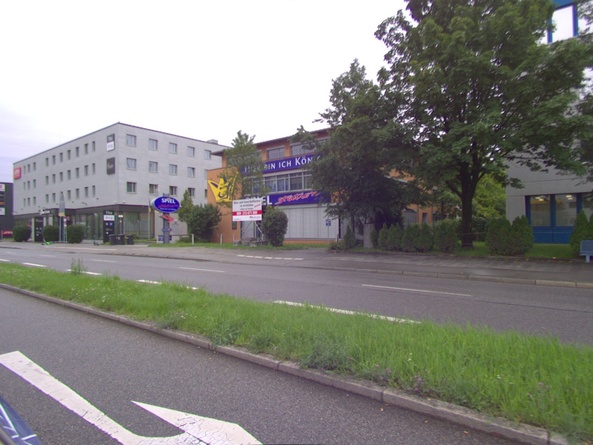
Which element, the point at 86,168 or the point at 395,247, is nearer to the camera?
the point at 395,247

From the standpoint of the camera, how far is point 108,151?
4975 cm

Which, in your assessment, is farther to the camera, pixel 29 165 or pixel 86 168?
pixel 29 165

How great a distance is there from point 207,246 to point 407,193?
18410 millimetres

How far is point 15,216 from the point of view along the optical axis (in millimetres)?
74985

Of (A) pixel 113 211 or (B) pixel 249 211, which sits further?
(A) pixel 113 211

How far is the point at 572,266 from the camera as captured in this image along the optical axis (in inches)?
515

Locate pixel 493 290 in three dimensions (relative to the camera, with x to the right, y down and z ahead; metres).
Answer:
(5.08, 1.70, 9.62)

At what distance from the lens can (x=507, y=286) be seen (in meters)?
10.5

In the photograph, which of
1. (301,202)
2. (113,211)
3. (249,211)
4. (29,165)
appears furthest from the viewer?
(29,165)

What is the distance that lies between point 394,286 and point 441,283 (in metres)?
1.67

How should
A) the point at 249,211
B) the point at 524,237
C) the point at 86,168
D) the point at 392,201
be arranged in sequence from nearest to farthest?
1. the point at 524,237
2. the point at 392,201
3. the point at 249,211
4. the point at 86,168

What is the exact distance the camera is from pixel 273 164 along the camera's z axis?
114ft

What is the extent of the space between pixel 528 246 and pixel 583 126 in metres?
5.00

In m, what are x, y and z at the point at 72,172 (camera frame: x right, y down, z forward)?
(-35.08, -7.63, 57.43)

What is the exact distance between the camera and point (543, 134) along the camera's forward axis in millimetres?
14494

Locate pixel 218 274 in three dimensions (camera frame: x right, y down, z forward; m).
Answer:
(-2.93, 1.89, 13.92)

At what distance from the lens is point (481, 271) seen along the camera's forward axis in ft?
43.0

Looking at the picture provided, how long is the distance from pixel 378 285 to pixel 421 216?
1442 inches

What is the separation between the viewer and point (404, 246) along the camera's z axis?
18442mm

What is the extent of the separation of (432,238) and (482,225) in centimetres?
854

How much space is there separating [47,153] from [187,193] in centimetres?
3381

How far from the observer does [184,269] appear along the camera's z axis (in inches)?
628
